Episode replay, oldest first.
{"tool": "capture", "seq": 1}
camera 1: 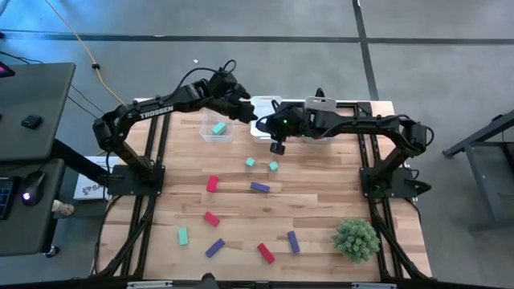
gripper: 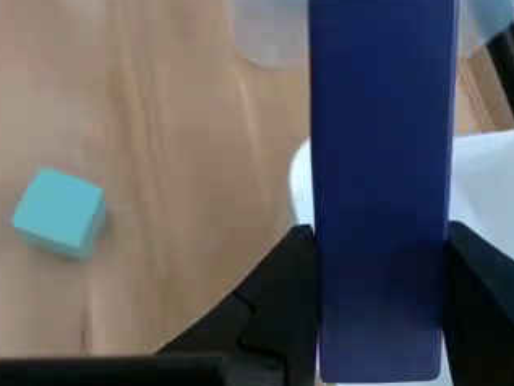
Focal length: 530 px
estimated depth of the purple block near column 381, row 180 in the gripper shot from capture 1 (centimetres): 9.3
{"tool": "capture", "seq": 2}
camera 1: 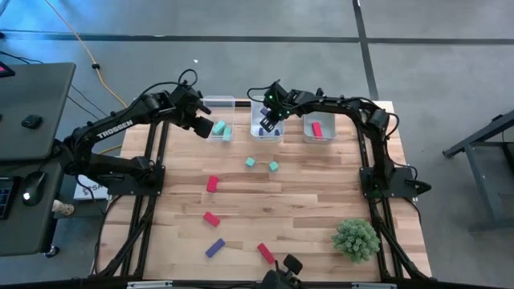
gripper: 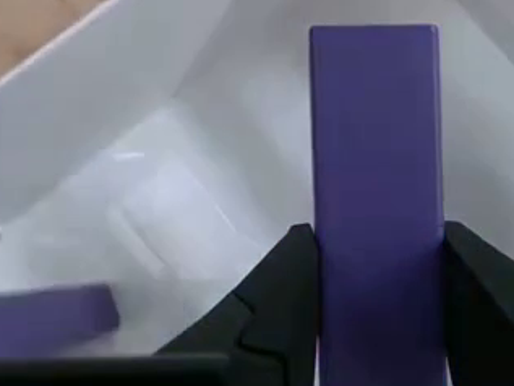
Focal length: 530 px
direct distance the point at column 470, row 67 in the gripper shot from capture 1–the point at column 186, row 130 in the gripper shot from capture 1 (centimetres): 20.2
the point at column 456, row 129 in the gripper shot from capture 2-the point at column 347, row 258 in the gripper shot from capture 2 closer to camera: point at column 347, row 258 in the gripper shot from capture 2
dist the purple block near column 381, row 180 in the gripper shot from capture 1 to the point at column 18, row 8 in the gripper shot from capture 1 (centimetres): 28.1
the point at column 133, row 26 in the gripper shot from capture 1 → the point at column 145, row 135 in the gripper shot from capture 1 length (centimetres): 7.0
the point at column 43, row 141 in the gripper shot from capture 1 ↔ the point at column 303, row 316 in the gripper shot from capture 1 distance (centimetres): 23.9
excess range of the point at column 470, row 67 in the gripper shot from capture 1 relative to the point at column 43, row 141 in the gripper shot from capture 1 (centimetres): 6.5
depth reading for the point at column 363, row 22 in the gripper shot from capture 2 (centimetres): 16.8
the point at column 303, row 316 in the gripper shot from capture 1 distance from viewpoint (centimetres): 7.8
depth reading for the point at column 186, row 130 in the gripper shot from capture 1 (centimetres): 29.8
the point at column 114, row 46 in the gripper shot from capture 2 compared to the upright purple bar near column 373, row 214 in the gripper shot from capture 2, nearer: upright purple bar near column 373, row 214 in the gripper shot from capture 2
